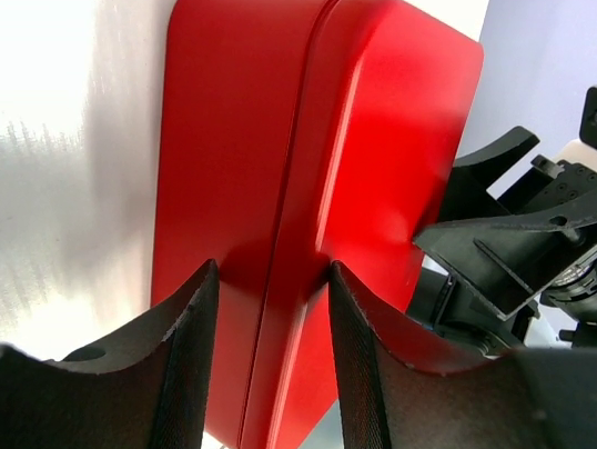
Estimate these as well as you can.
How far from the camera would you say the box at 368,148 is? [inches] 5.6 inches.
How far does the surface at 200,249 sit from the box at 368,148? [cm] roughly 6.8 centimeters
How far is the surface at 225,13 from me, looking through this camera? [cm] It's about 12.9 centimeters away.
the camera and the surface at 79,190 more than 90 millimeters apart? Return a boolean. true
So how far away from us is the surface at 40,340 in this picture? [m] Close to 0.133 meters.
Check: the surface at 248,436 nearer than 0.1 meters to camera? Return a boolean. false
